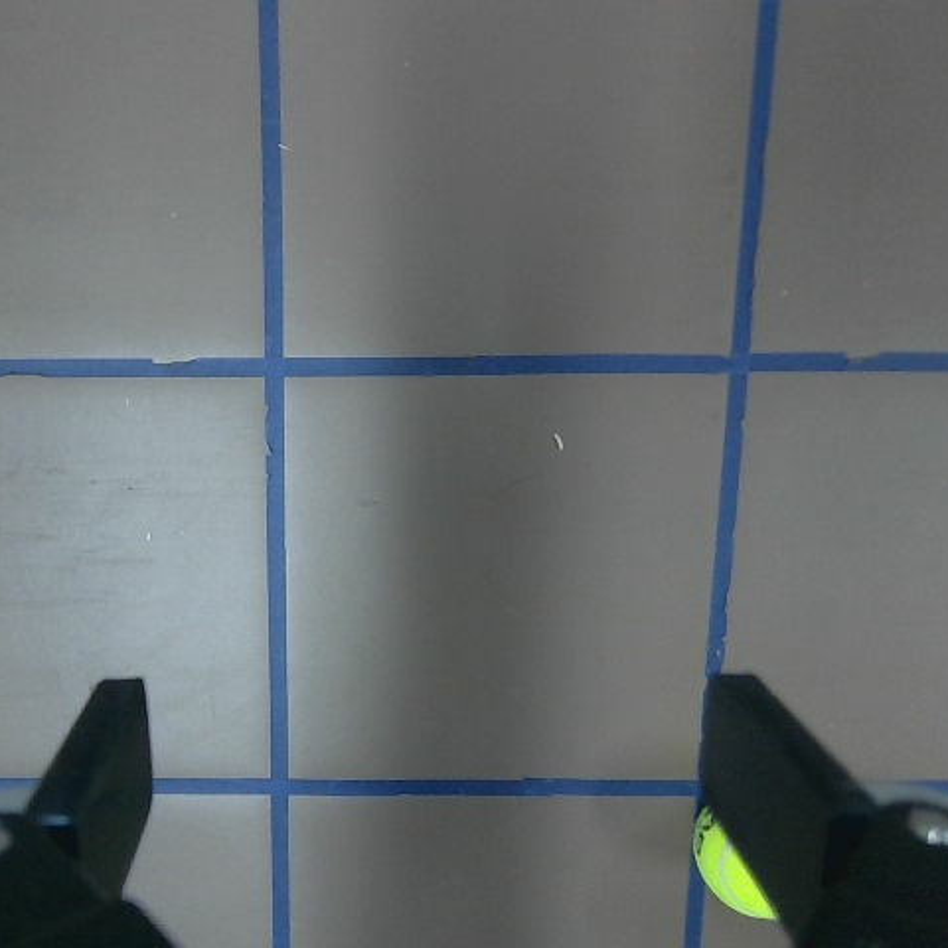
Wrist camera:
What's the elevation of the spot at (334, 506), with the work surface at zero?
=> 0.0 centimeters.
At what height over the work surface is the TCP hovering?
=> 32.9 centimeters.
